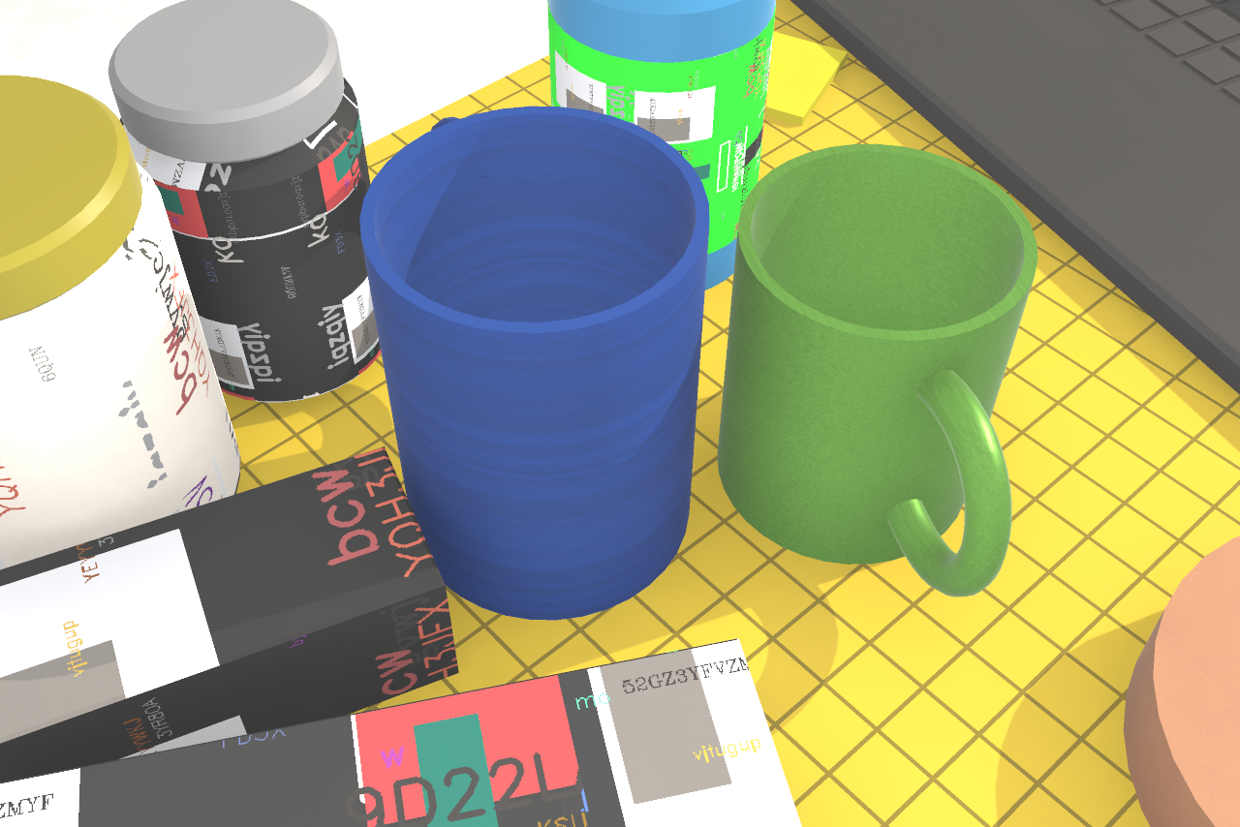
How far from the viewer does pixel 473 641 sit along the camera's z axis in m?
0.34

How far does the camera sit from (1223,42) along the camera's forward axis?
0.50 meters

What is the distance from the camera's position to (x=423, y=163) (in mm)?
314

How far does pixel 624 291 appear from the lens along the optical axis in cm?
35.3

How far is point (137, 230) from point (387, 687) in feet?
0.39

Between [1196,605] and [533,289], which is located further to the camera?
[533,289]

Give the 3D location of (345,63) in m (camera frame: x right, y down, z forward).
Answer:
(-0.374, -0.476, 1.876)

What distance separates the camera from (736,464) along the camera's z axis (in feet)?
1.18

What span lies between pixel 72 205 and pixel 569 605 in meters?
0.15

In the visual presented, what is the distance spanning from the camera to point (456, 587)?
0.35 metres

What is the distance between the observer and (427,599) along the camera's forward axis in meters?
0.31

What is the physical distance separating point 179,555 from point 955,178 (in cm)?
20.5

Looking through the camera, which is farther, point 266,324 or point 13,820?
point 266,324

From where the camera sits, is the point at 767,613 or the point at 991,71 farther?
the point at 991,71

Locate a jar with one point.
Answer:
[257,186]

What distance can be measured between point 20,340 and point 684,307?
0.14m

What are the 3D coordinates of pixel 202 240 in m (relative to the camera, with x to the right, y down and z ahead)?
(-0.104, -0.043, 0.345)

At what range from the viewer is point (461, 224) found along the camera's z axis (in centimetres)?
33.6
